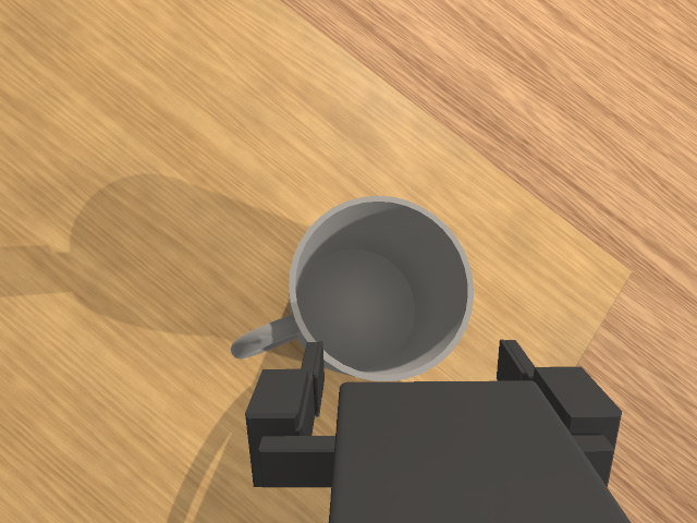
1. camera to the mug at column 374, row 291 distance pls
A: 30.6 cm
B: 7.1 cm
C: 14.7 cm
A: 30.6 cm
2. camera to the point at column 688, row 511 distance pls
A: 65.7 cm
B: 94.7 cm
B: 94.7 cm
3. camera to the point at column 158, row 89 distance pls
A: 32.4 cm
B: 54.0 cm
A: 32.4 cm
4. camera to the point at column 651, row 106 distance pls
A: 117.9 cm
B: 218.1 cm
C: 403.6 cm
A: 117.9 cm
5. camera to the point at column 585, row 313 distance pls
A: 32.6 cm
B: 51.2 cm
A: 32.6 cm
